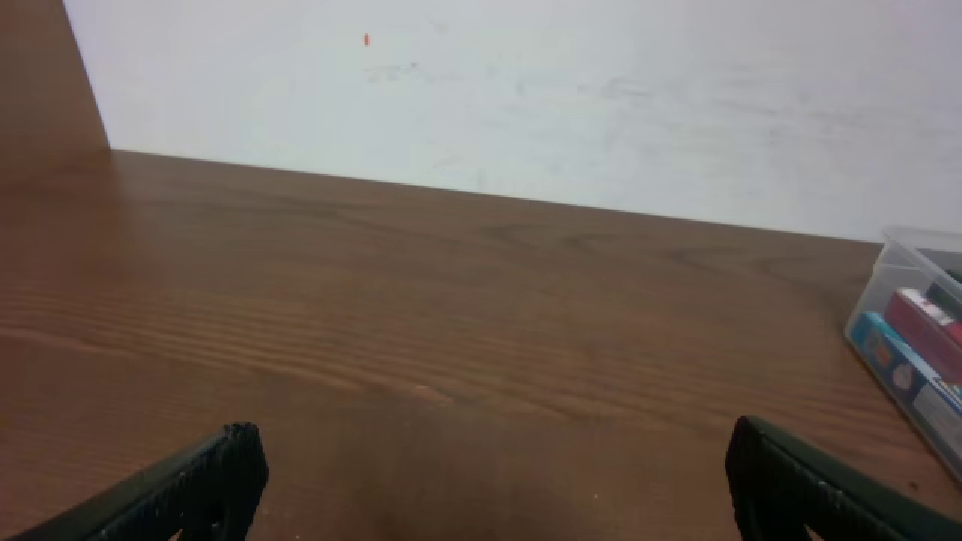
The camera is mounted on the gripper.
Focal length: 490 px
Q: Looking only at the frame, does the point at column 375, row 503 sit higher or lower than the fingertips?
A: lower
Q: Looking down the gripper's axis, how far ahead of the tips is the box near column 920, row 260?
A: 25.1 cm
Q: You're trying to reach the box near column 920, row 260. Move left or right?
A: right
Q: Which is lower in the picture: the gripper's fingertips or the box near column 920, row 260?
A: the gripper's fingertips
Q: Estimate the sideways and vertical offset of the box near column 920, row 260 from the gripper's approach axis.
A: right by 32.0 cm and down by 7.6 cm
